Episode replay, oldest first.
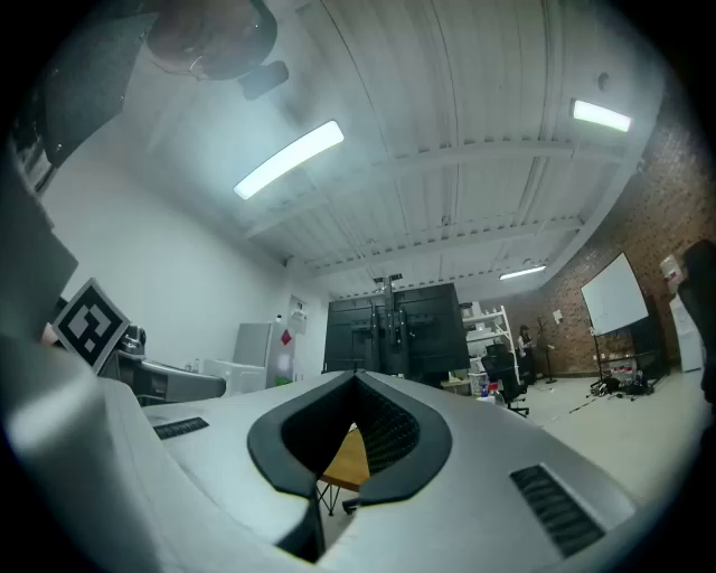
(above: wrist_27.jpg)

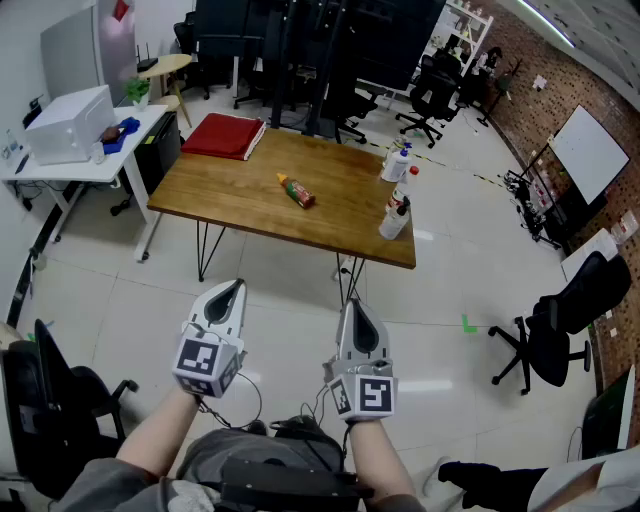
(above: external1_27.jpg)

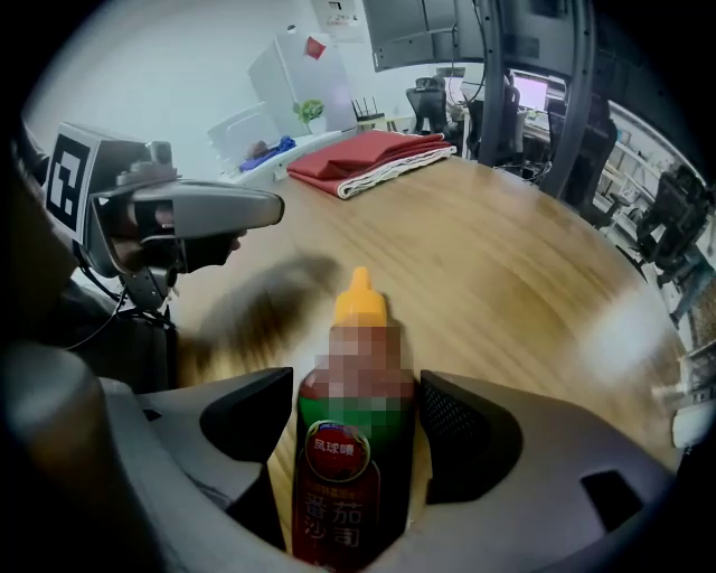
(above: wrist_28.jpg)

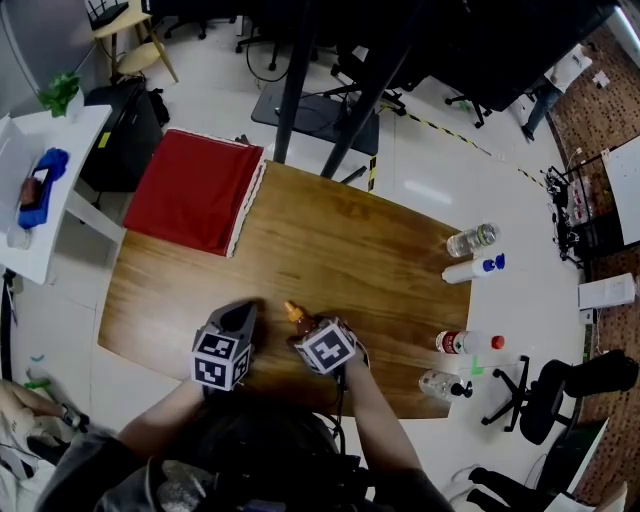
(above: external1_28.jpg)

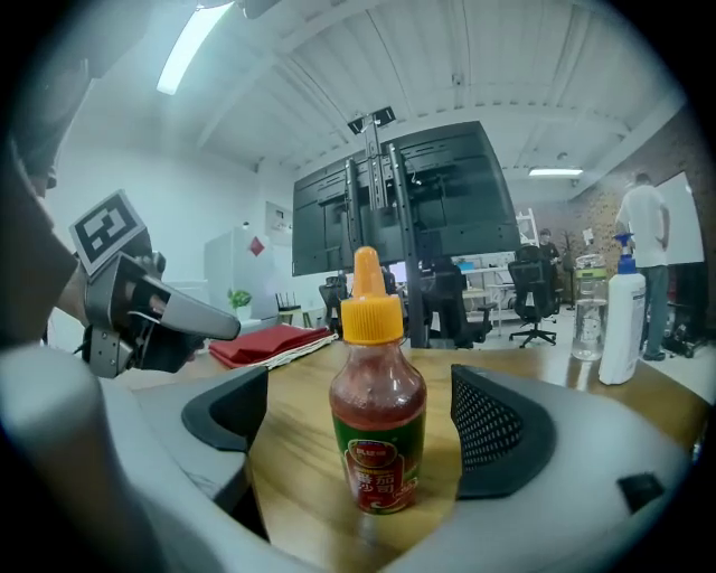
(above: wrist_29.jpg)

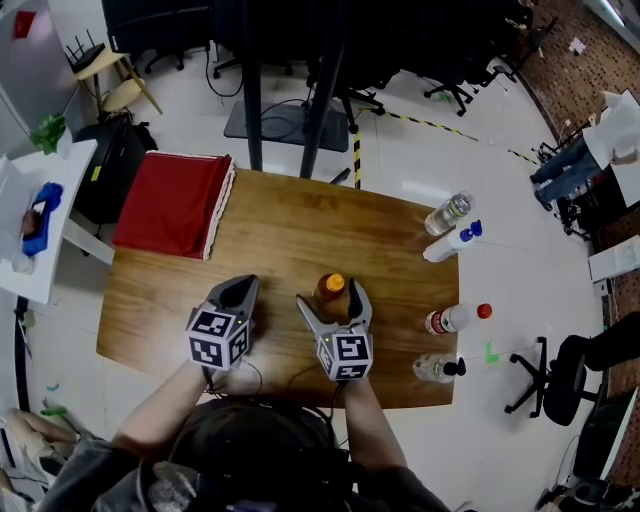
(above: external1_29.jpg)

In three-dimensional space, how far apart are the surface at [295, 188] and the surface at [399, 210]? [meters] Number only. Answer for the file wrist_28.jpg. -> 0.27
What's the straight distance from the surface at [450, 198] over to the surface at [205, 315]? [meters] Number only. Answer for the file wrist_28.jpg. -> 0.38
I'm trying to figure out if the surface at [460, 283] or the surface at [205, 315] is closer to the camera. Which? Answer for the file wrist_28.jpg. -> surface at [460, 283]
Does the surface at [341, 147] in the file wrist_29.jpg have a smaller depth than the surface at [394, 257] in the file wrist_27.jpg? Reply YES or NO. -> YES
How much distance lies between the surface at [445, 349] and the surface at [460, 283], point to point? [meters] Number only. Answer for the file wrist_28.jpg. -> 0.06
